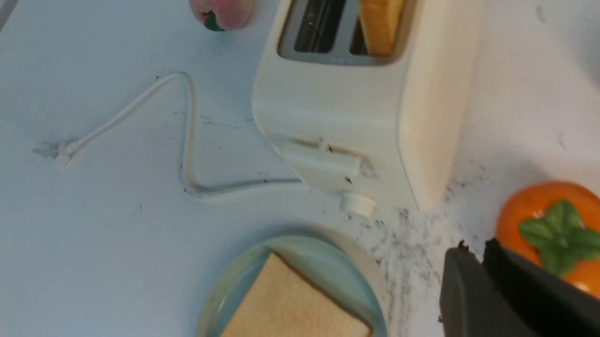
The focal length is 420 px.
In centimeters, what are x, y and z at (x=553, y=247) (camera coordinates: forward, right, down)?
(29.7, 17.0, 5.0)

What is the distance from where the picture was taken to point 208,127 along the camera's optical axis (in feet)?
1.733

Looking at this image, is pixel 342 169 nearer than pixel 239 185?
Yes

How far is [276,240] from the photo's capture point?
1.387ft

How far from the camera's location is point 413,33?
27.0cm

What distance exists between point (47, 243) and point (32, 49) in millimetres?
383

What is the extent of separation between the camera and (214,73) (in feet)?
1.830

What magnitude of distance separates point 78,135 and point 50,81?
0.473 feet

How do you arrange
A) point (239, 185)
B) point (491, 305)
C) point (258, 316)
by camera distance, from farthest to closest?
point (239, 185) → point (258, 316) → point (491, 305)

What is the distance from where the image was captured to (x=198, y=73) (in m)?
0.569

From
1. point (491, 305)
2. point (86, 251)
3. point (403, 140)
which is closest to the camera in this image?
point (491, 305)

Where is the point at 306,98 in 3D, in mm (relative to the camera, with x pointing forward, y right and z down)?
(286, -2, -53)

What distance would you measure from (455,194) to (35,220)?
0.540 meters

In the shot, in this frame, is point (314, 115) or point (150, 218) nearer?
point (314, 115)

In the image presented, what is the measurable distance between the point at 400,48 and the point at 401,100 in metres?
0.038

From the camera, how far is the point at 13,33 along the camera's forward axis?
2.562 ft

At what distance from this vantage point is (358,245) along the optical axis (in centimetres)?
40.6

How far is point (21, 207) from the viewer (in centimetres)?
59.8

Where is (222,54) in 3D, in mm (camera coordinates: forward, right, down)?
(565, -115, -162)

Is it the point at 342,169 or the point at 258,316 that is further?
the point at 258,316

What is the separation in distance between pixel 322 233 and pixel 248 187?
0.103 m

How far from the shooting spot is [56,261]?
1.761 ft

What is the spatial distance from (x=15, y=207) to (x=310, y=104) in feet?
1.751
